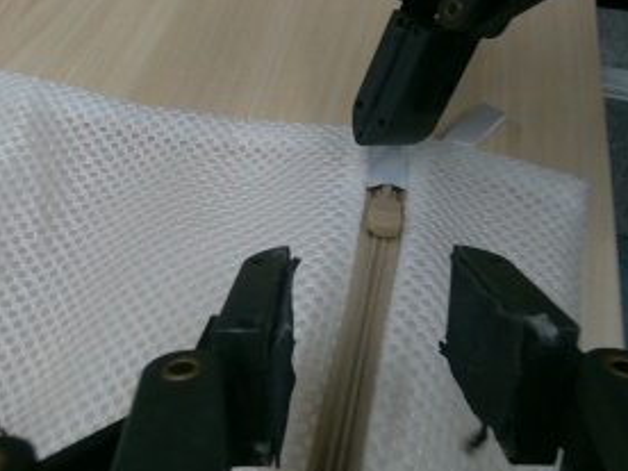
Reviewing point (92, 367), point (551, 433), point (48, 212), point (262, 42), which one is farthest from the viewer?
point (262, 42)

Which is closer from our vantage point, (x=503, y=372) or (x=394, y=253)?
(x=503, y=372)

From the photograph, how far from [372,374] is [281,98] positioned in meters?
0.118

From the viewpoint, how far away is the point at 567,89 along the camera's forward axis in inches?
7.79

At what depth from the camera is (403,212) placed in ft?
0.537

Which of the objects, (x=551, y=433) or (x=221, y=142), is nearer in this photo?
(x=551, y=433)

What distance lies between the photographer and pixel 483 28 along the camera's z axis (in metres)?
0.128

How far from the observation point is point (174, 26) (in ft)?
0.727

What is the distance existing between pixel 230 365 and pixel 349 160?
0.379 feet

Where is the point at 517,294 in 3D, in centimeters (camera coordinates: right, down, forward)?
(3.3, 0.9, 7.7)

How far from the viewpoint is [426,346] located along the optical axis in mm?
138

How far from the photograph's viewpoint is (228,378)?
0.073 metres

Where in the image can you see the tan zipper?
[362, 353]

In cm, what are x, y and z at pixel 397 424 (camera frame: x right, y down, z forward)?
(2.2, 5.0, 12.9)

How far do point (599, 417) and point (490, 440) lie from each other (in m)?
0.078

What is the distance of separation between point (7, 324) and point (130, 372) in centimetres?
4.2

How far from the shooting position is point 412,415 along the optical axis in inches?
5.09

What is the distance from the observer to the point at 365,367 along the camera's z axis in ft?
0.458
